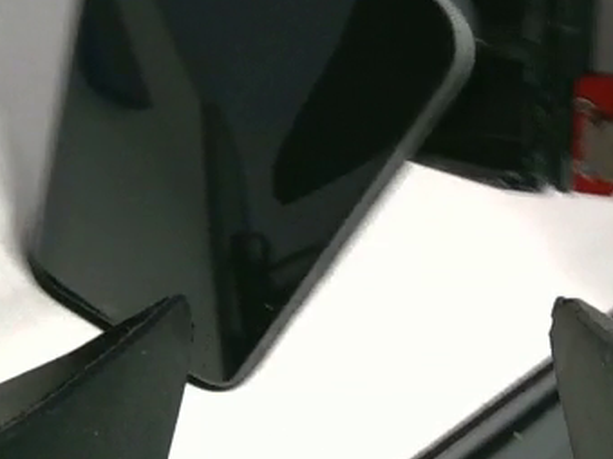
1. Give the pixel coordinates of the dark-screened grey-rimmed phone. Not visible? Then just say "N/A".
(250, 93)
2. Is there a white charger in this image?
no
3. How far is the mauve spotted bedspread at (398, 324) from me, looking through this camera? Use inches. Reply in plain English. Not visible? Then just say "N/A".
N/A
